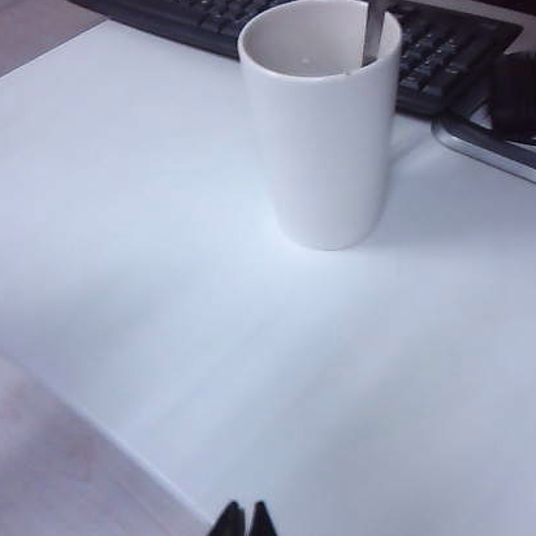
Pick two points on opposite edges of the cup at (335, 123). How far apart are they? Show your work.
Real size ≈ 7.3 cm
Endpoints: (255, 123), (392, 123)
Size in pixels = 392 - 255 = 137 px
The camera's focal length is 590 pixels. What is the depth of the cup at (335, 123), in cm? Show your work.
Depth = focal length · real size / size in pixels = 590 · 7.3 / 137 = 31.4 cm
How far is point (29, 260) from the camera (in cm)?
38.2
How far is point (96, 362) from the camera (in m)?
0.327
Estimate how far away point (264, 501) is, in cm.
27.0
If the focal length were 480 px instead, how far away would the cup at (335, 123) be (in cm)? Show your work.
Depth = focal length · real size / size in pixels = 480 · 7.3 / 137 = 25.6 cm
